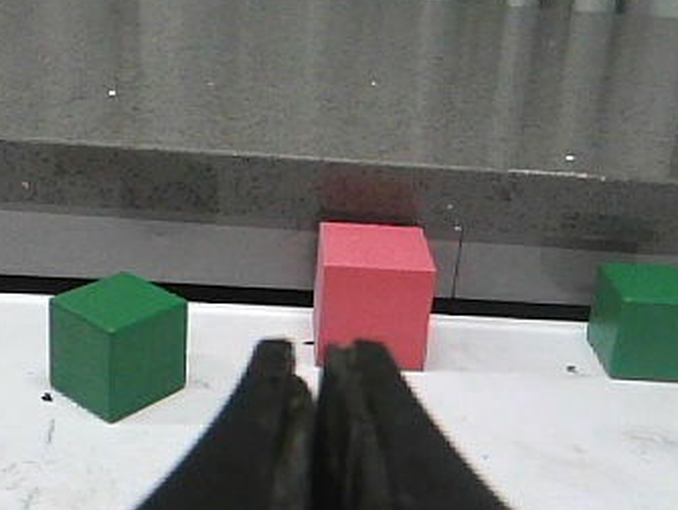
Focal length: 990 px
How long would a straight line from the point at (1, 219) to the point at (92, 175) be (centimetres)? No need to be exact. 6 centimetres
From the camera, how far is the point at (197, 351) (centimetres)? No need to be exact. 54 centimetres
Compute the norm of the vector from the point at (353, 391) to the point at (636, 472). Use centimetres. No need to be exact. 40 centimetres
What distance separates the point at (320, 341) from the camera (centimetres)? No need to be exact. 53 centimetres
Depth reading at the point at (353, 391) (centimetres)? No need to be exact. 11 centimetres
